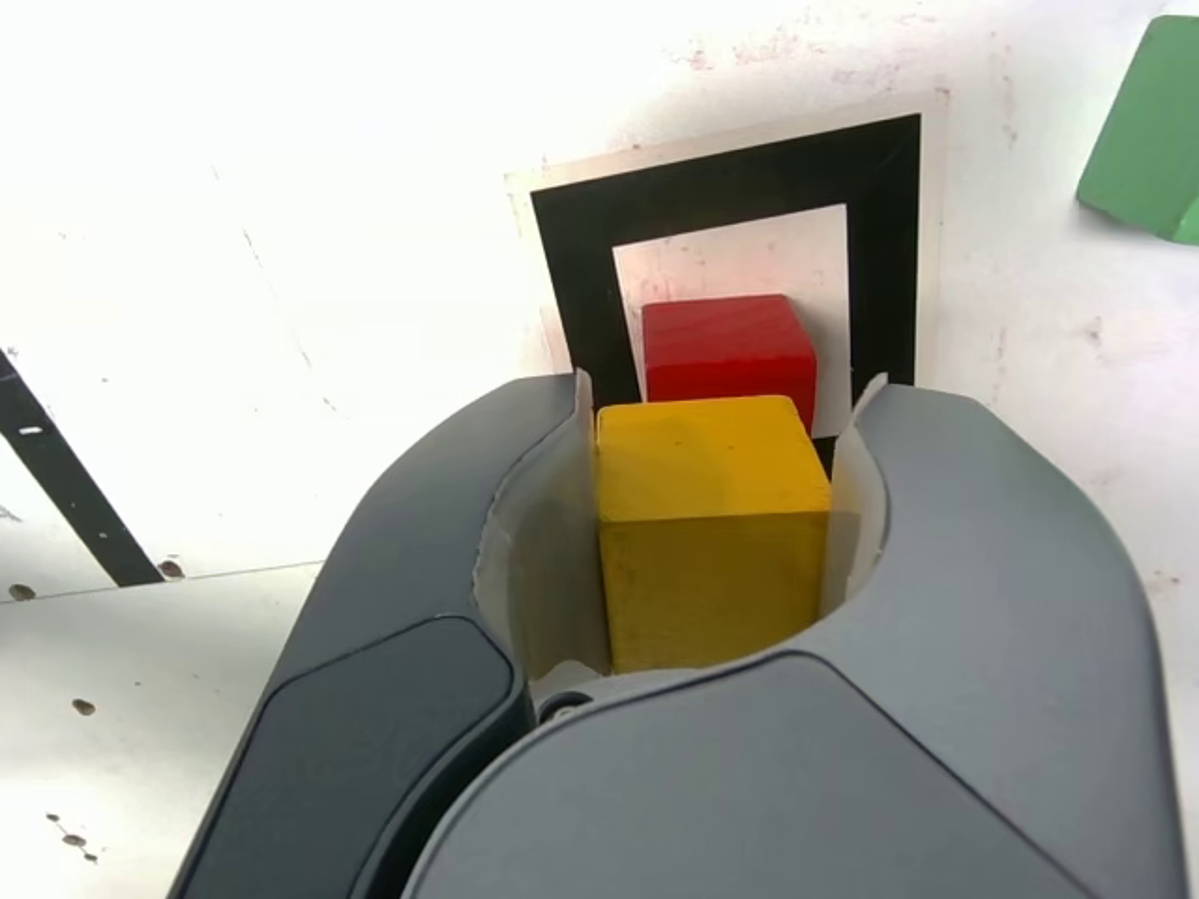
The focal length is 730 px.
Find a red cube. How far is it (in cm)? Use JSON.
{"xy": [727, 353], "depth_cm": 17.2}
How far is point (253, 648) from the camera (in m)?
0.29
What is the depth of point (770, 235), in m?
0.19
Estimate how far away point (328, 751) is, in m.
0.06
